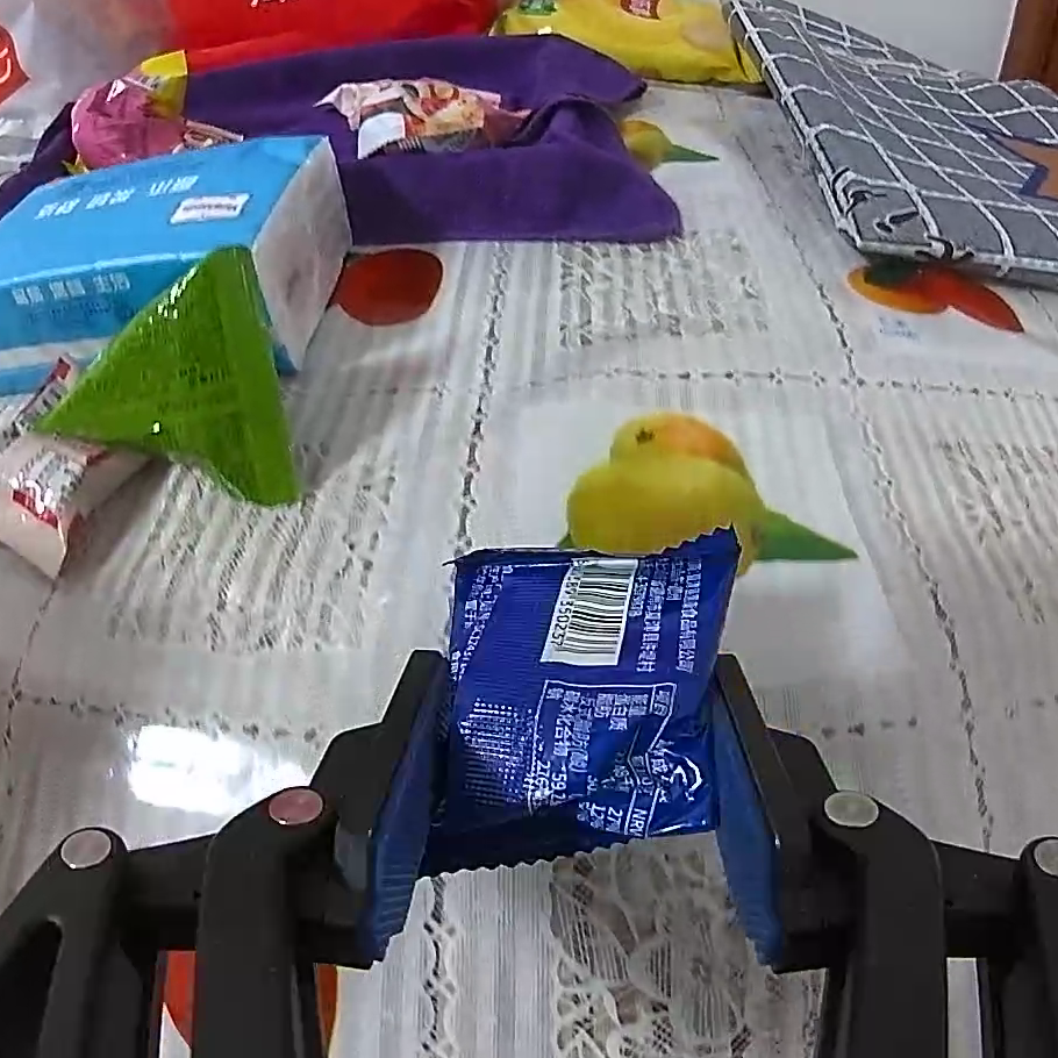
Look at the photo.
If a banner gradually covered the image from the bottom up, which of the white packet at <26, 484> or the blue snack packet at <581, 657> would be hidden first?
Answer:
The blue snack packet
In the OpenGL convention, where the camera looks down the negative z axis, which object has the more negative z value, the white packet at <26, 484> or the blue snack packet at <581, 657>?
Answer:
The white packet
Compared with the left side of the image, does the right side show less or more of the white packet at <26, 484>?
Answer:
Less
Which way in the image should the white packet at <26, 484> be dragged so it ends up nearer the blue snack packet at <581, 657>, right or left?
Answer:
Right
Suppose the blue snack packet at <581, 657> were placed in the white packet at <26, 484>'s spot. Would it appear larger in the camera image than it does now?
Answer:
No
